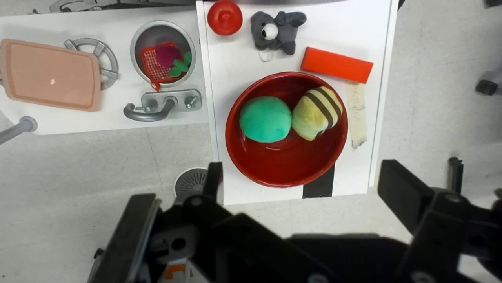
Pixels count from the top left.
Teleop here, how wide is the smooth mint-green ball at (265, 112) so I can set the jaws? The smooth mint-green ball at (265, 112): about 6.5 centimetres.
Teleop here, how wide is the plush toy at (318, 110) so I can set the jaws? The plush toy at (318, 110): about 6.8 centimetres.
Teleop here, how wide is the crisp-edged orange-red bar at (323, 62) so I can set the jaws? The crisp-edged orange-red bar at (323, 62): about 2.8 centimetres.
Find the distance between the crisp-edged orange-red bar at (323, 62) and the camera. I'd say 37.7 centimetres.
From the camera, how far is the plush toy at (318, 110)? About 33.0 centimetres.
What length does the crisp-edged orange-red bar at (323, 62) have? I'd guess 9.3 centimetres.
